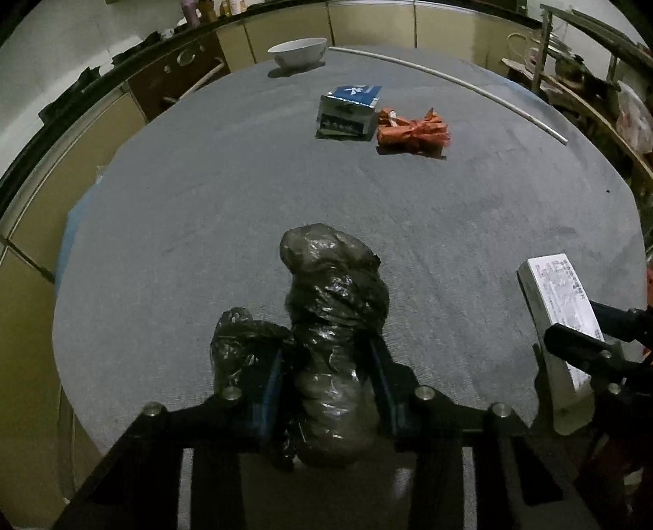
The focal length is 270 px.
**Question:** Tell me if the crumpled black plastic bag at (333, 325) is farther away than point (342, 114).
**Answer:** No

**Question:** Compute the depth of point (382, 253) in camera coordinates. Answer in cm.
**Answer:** I'd say 17.5 centimeters.

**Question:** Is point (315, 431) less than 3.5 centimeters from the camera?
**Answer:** No

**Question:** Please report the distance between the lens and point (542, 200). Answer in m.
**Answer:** About 0.182 meters from the camera.

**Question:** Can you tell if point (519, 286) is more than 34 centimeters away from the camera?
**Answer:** No

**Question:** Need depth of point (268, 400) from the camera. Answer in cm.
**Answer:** About 7.7 centimeters from the camera.

